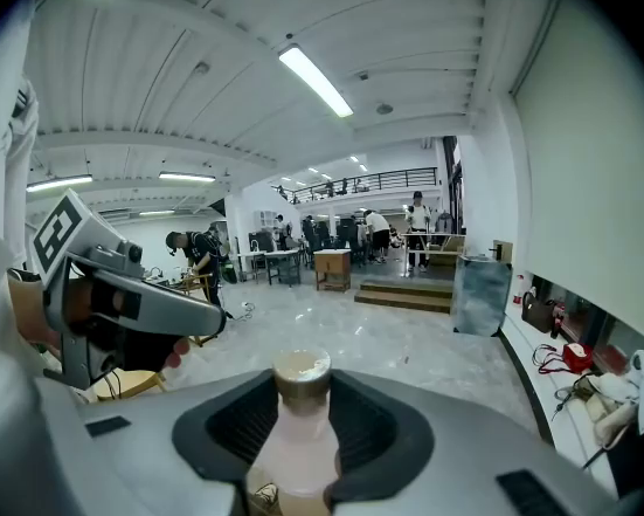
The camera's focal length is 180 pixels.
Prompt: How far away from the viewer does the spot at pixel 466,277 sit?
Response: 1.53 meters

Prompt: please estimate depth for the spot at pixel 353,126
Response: 2.71 meters

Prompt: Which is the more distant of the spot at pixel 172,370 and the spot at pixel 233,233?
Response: The spot at pixel 233,233

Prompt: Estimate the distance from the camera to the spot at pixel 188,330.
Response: 0.10 meters

